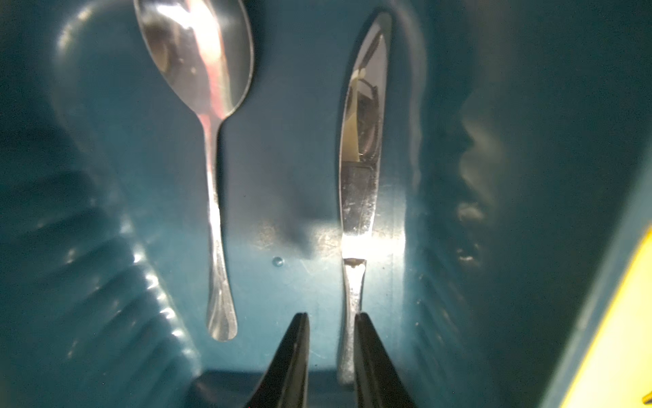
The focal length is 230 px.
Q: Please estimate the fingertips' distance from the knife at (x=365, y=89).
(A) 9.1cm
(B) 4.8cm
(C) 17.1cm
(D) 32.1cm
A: A
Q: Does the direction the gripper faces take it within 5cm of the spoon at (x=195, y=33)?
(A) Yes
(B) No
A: B
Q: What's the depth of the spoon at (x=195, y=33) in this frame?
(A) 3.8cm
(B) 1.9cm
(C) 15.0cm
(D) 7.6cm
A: D
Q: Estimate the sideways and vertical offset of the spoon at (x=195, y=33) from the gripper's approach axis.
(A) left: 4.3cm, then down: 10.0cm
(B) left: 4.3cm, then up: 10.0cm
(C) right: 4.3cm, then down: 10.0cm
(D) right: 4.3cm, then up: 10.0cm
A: B
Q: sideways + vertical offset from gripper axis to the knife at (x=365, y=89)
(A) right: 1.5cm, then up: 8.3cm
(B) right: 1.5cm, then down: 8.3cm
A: A
